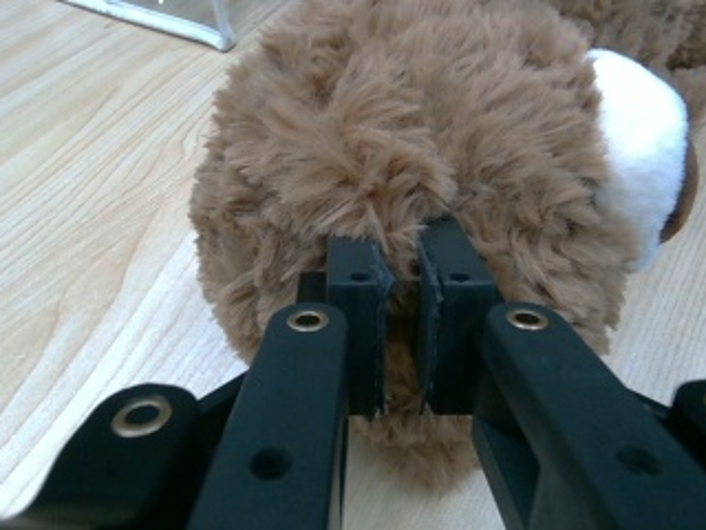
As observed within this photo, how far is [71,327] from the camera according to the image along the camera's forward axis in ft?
0.651

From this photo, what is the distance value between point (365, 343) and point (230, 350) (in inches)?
4.54

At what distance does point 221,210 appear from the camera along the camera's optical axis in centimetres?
11.3

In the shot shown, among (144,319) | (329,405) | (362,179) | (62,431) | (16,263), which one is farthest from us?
(16,263)

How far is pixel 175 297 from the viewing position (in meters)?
0.203

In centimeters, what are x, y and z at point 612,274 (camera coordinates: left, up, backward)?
(-6.0, -0.2, -11.0)

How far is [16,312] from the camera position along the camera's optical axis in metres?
0.205

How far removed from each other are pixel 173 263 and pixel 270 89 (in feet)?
0.410

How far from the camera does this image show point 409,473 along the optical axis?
0.521 ft

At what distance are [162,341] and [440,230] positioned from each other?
137 mm

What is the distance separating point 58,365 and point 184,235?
0.073 meters

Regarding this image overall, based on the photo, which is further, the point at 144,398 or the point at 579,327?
the point at 579,327

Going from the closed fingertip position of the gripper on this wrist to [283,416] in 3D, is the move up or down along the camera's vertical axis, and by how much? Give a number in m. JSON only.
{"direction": "down", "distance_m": 0.023}

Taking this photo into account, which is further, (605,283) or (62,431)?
(62,431)

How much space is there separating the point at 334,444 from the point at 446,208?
63 millimetres

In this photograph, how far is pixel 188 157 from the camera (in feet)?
0.822

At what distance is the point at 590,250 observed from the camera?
0.107 meters

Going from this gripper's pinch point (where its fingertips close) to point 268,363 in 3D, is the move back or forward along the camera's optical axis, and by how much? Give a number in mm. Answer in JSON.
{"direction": "back", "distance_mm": 39}

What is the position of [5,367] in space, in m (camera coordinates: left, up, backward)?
(0.138, -0.041, -0.190)

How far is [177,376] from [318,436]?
0.469ft

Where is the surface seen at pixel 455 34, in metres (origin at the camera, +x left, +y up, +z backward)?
(-0.025, 0.055, -0.114)

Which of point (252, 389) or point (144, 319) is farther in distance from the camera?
point (144, 319)

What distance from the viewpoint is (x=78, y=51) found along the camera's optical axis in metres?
0.314

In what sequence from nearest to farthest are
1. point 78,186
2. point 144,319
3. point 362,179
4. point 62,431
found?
point 362,179 < point 62,431 < point 144,319 < point 78,186

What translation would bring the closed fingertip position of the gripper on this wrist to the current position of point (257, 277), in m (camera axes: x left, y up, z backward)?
(0.029, -0.007, -0.008)

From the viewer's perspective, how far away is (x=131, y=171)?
248mm

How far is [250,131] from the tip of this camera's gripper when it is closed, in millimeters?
39
